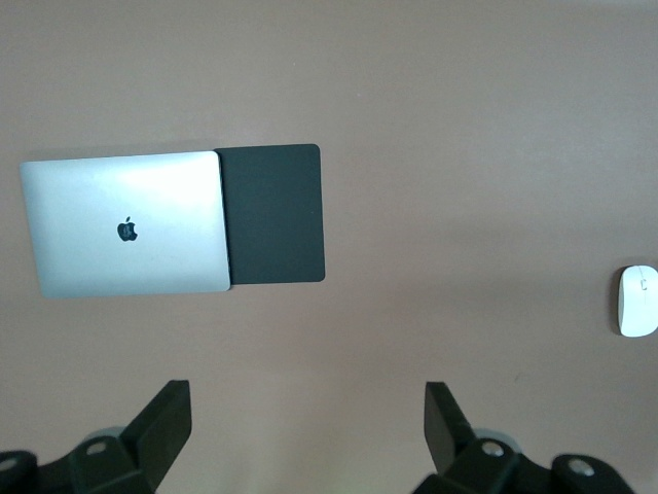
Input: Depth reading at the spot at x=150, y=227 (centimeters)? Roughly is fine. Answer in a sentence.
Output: The spot at x=150, y=227 lies at roughly 60 centimeters from the camera.
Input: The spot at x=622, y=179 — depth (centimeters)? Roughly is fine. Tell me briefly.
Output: The depth at the spot at x=622, y=179 is 59 centimeters.
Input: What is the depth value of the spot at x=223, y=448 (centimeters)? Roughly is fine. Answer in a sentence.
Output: In this image, the depth of the spot at x=223, y=448 is roughly 67 centimeters.
